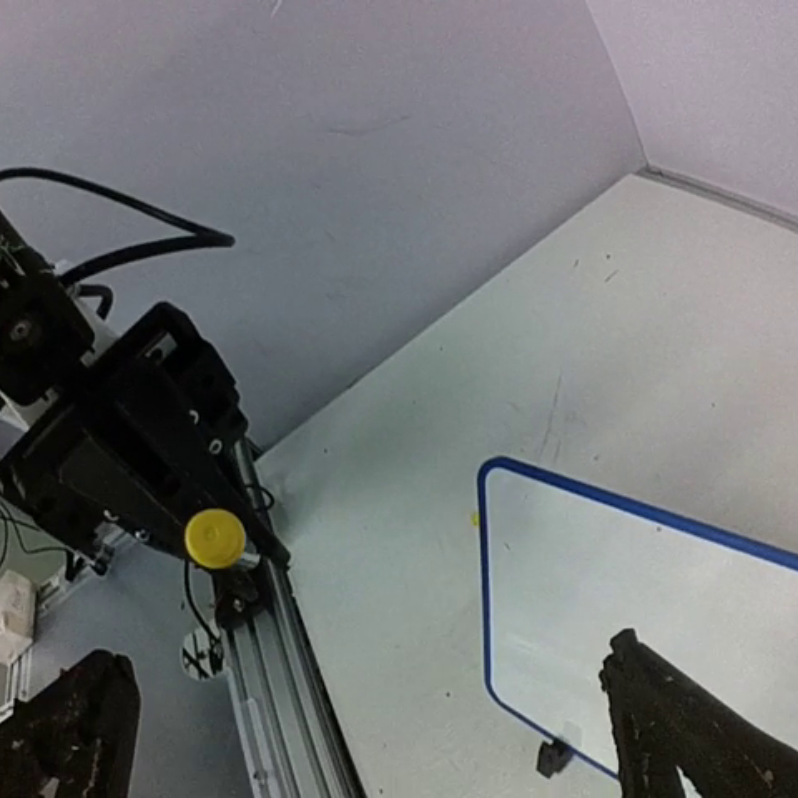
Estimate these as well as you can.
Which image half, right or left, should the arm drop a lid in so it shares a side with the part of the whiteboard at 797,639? right
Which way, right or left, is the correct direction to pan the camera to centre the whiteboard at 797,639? right
